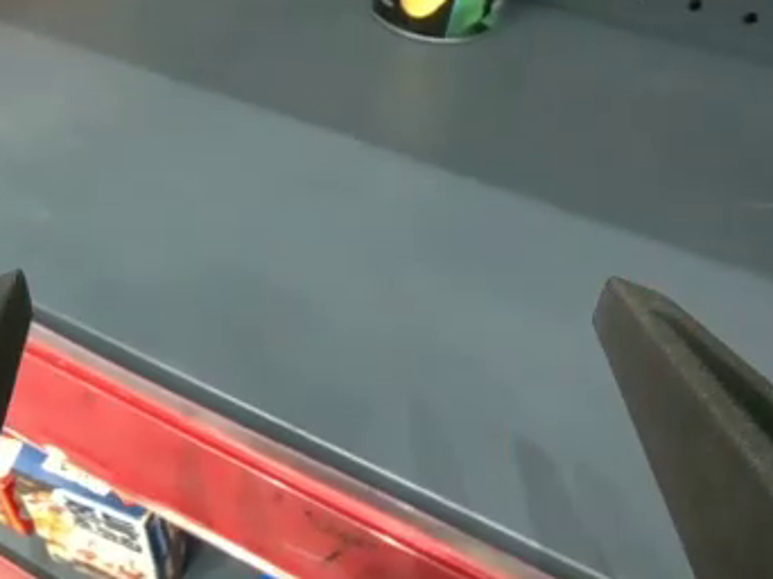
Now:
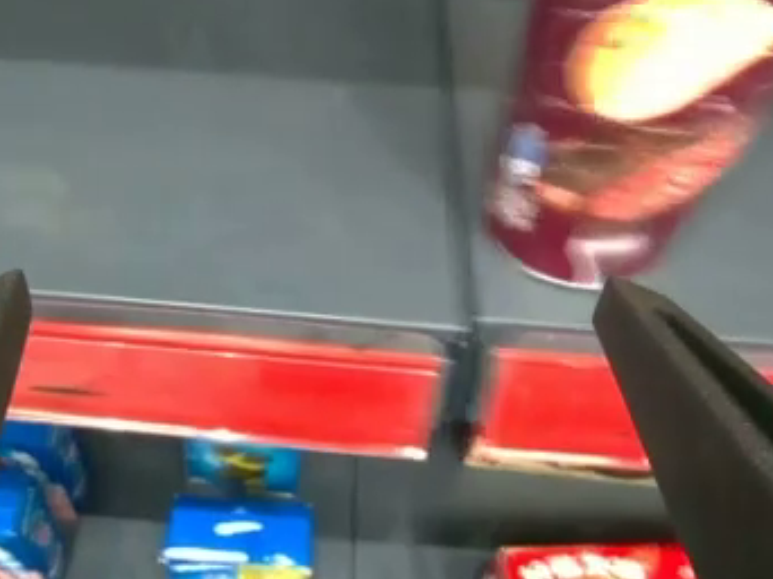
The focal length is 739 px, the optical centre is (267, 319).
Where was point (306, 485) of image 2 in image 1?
out of view
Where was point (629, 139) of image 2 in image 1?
out of view
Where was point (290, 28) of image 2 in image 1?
out of view
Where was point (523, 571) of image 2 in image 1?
out of view
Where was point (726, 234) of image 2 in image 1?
out of view
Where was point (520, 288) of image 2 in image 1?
out of view
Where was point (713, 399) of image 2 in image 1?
on the gripper
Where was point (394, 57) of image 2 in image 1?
out of view
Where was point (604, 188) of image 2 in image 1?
out of view
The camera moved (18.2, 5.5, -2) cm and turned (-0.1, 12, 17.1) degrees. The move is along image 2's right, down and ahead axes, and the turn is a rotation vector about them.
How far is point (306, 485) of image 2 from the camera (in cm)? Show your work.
In image 1: out of view, so can't triangulate
Estimated depth: about 61.2 cm
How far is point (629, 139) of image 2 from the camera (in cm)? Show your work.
In image 1: out of view, so can't triangulate
Estimated depth: about 20.3 cm
